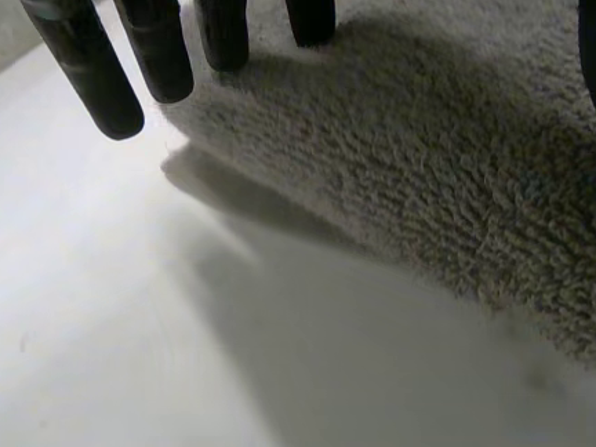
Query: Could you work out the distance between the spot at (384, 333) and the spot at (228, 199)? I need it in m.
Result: approximately 0.100 m
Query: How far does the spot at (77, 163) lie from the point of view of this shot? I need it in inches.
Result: approximately 12.8 in
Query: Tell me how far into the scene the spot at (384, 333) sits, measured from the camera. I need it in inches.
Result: approximately 5.9 in
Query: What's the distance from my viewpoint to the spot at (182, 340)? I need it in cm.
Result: approximately 18.0 cm
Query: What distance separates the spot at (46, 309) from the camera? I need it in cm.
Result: approximately 22.9 cm
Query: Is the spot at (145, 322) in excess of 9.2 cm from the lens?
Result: yes
